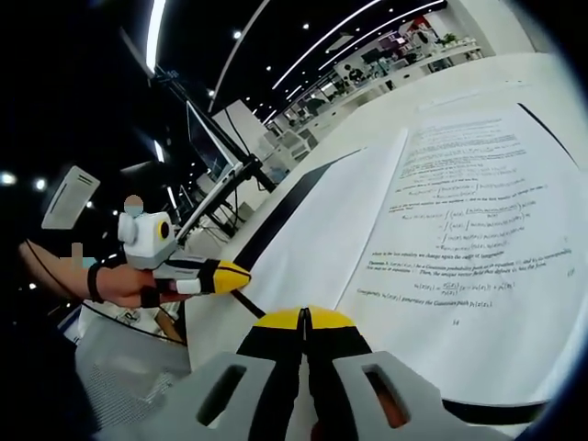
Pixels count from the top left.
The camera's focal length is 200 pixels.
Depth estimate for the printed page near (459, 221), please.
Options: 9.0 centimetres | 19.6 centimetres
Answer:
9.0 centimetres
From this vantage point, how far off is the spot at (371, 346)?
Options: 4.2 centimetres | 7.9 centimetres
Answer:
7.9 centimetres
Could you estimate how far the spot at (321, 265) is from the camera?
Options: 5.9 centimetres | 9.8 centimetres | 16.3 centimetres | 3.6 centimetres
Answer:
16.3 centimetres
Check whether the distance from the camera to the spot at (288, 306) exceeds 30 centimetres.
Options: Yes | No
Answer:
No
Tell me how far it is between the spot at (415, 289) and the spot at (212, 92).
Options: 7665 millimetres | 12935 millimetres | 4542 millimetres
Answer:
4542 millimetres
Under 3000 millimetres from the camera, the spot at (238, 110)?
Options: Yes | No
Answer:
No
